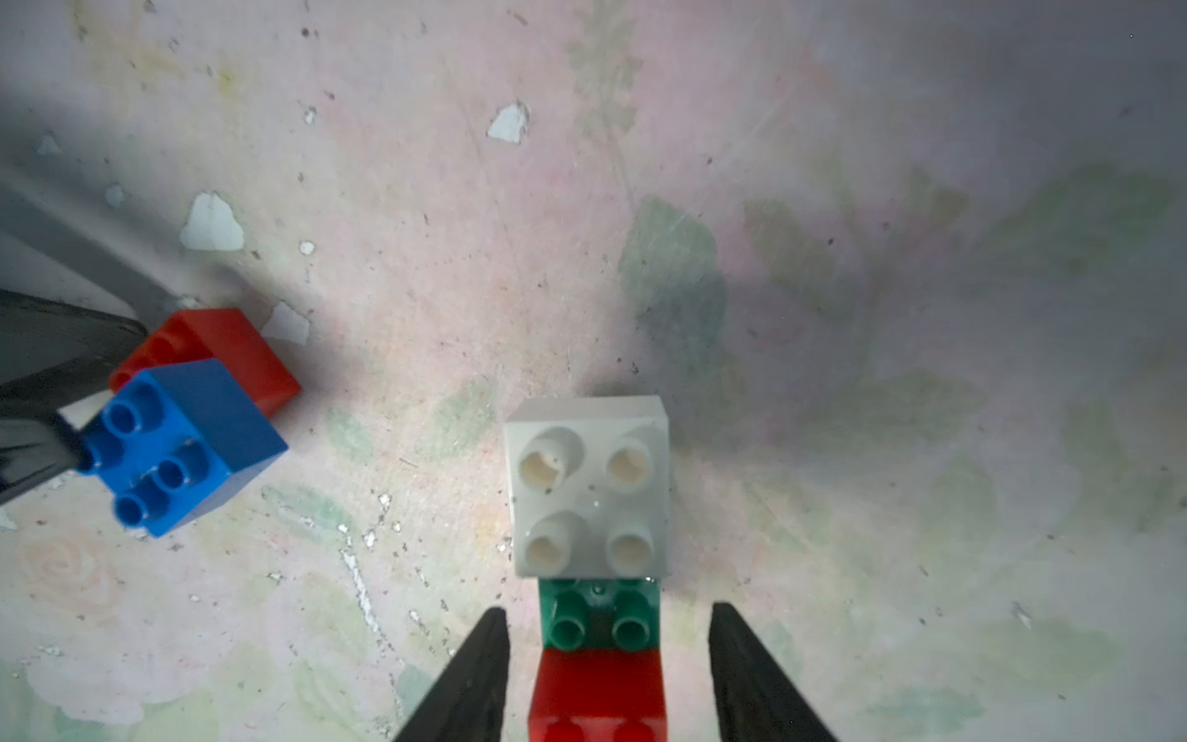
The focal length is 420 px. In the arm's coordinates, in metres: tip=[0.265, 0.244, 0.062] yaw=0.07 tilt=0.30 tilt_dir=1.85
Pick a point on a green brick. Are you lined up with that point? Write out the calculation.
Green brick: at (595, 614)
Spot straight below the gripper: (604, 587)
Error right in the image: about -0.002 m
Error up in the image: about -0.007 m
Image right, in the arm's axes = (cos(yaw), sin(yaw)) = (cos(0.07), sin(0.07)) = (0.998, 0.070)
Image up, in the arm's axes = (-sin(yaw), cos(yaw)) = (-0.070, 0.998)
Move = error right * image right + error up * image up = -0.002 * (0.998, 0.070) + (-0.007) * (-0.070, 0.998) = (-0.002, -0.007) m
Target = tip + move = (0.265, 0.244) + (-0.002, -0.007) = (0.263, 0.237) m
Distance to move = sqrt((-0.002)^2 + (-0.007)^2) = 0.007 m
Lined up (within 0.02 m)? 0.007 < 0.02, so yes
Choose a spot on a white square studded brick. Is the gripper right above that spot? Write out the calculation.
White square studded brick: at (587, 449)
Spot straight below the gripper: (604, 587)
Error right in the image: about -0.003 m
Error up in the image: about 0.041 m
Image right, in the arm's axes = (cos(yaw), sin(yaw)) = (cos(0.07), sin(0.07)) = (0.998, 0.070)
Image up, in the arm's axes = (-sin(yaw), cos(yaw)) = (-0.070, 0.998)
Move = error right * image right + error up * image up = -0.003 * (0.998, 0.070) + 0.041 * (-0.070, 0.998) = (-0.006, 0.041) m
Target = tip + move = (0.265, 0.244) + (-0.006, 0.041) = (0.259, 0.285) m
Distance to move = sqrt((-0.006)^2 + 0.041^2) = 0.041 m
Lined up (within 0.02 m)? 0.041 >= 0.02, so no
